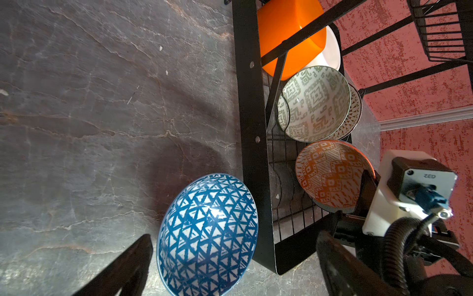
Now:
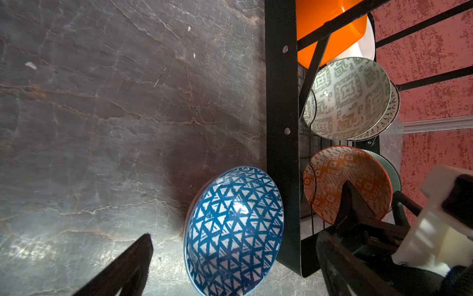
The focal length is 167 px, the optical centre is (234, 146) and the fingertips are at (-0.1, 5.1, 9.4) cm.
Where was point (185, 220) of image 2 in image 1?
[159, 229]
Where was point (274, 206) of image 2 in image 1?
[249, 209]
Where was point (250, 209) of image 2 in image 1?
[228, 214]
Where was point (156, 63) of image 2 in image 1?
[129, 82]
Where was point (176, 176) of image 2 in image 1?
[152, 187]
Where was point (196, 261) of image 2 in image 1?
[172, 267]
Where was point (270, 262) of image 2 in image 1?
[246, 262]
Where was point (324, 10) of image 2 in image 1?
[283, 29]
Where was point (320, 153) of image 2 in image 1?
[298, 156]
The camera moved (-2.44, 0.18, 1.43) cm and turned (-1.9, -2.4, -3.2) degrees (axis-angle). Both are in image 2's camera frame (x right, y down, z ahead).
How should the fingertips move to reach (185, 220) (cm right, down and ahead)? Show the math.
Match in image 1: (159, 229)
Lens distortion: small
Without the rotation = (159, 229) rotated by (1.9, 2.4, 3.2) degrees = (164, 217)
Disparity in x = 164 - 185 = -21 px
Pixels from centre = 164 - 234 = -70 px
Depth = (focal length * move right - pixels from centre * move ahead) / disparity = (167 * (-2.44) - (-70) * 1.43) / (-21) = (-407.48 - (-100.1)) / (-21) = -307.38 / (-21) = 14.6 cm
Right of the camera: about -4.3 cm
Down from the camera: about 6.1 cm
From the fingertips = (right, down, depth) - fingertips = (-4.3, 6.1, 14.6) - (-0.1, 5.1, 9.4) = (-4.2, 1.0, 5.2) cm
Is that point where the fingertips would close? no
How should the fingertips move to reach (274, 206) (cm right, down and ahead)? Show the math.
Match in image 1: (249, 209)
Lens distortion: small
Without the rotation = (249, 209) rotated by (1.9, 2.4, 3.2) degrees = (252, 204)
Disparity in x = 252 - 274 = -22 px
Pixels from centre = 252 - 234 = 18 px
Depth = (focal length * move right - pixels from centre * move ahead) / disparity = (167 * (-2.44) - 18 * 1.43) / (-22) = (-407.48 - 25.74) / (-22) = -433.22 / (-22) = 19.7 cm
Right of the camera: about 4.8 cm
Down from the camera: about 6.6 cm
From the fingertips = (right, down, depth) - fingertips = (4.8, 6.6, 19.7) - (-0.1, 5.1, 9.4) = (4.9, 1.5, 10.3) cm
Is that point where the fingertips would close? no
